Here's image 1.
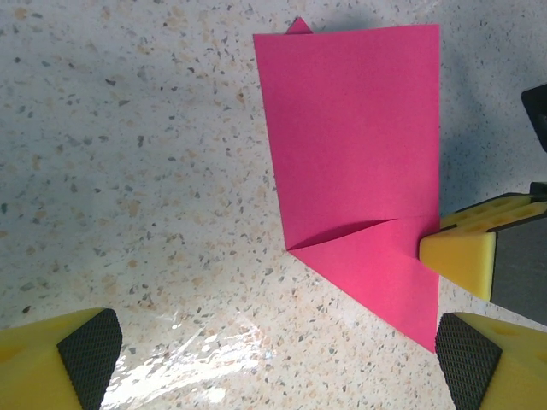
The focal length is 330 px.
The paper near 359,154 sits 172 mm from the camera.
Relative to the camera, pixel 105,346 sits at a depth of 86 mm.
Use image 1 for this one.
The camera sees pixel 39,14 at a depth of 104 mm.
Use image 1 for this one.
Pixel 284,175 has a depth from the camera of 156 mm.
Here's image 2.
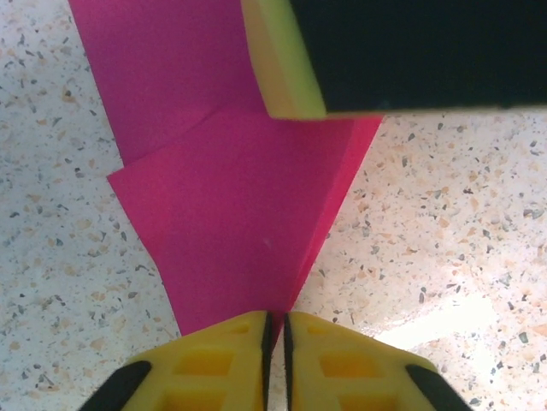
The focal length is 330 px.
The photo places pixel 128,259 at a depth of 105 mm.
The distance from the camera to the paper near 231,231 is 103 mm.
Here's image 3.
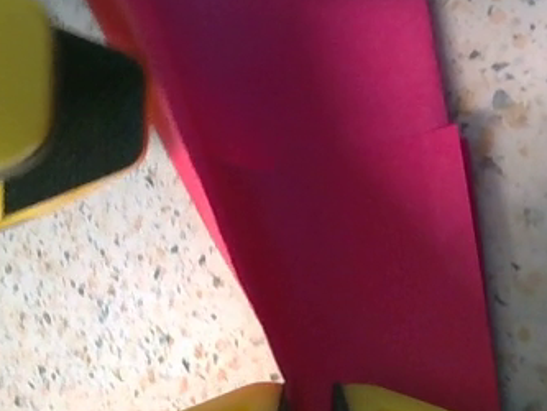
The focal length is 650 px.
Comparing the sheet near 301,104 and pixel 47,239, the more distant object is pixel 47,239.
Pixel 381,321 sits 101 mm from the camera.
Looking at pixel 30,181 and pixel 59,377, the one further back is pixel 59,377.
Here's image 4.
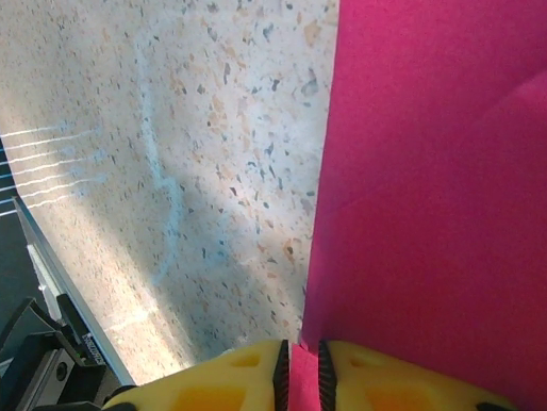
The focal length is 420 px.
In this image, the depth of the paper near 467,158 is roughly 54 mm.
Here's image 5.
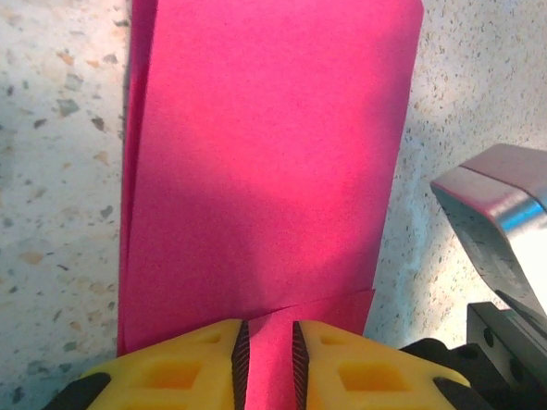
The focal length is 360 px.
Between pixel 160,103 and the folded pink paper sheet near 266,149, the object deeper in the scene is the folded pink paper sheet near 266,149.
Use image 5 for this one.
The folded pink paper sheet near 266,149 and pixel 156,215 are 33 mm apart.
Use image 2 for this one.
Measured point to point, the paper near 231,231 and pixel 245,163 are 22 mm apart.
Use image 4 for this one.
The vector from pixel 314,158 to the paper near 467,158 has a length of 32 mm.
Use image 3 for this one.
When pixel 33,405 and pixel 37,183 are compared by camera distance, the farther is pixel 33,405.
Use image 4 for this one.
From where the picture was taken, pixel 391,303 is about 73 mm away.
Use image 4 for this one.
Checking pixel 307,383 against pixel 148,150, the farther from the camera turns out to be pixel 148,150.
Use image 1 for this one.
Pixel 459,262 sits 171 mm from the camera.
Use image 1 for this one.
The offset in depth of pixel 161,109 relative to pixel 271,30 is -28 mm.
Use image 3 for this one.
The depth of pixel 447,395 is 93 mm.
